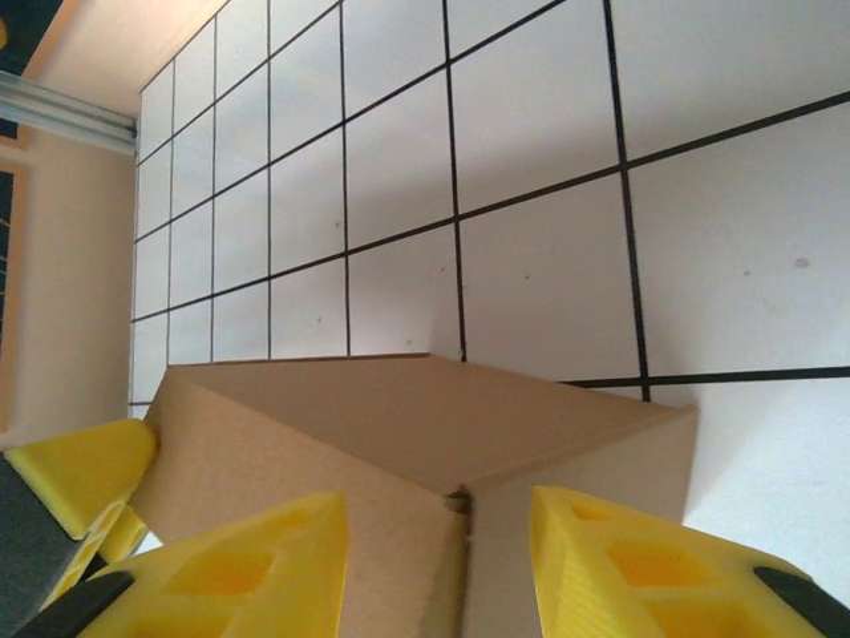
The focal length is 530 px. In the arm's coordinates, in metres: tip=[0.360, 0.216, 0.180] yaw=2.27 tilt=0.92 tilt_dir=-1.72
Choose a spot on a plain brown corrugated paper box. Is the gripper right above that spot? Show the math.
Plain brown corrugated paper box: pixel (226, 439)
Spot straight below the gripper: (493, 505)
Error right in the image ≈ -0.097 m
Error up in the image ≈ 0.012 m
Image right, in the arm's axes = (cos(yaw), sin(yaw)) = (cos(2.27), sin(2.27)) = (-0.644, 0.765)
Image up, in the arm's axes = (-sin(yaw), cos(yaw)) = (-0.765, -0.644)
Move = error right × image right + error up × image up = -0.097 × (-0.644, 0.765) + 0.012 × (-0.765, -0.644) = (0.053, -0.082) m
Goal = tip + move = (0.360, 0.216) + (0.053, -0.082) = (0.413, 0.134) m
Length of the move = √(0.053² + (-0.082)²) = 0.098 m
Lined up (within 0.02 m)? 0.098 ≥ 0.02, so no
